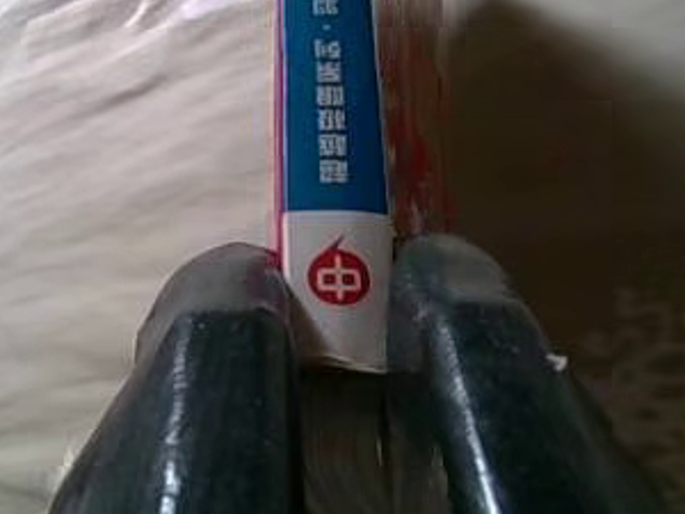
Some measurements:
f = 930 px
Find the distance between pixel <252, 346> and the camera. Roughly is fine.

7 cm

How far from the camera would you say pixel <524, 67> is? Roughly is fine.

27 cm

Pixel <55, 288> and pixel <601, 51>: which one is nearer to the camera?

pixel <601, 51>

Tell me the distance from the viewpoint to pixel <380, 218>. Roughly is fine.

10 cm

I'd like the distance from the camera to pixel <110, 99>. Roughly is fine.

38 cm

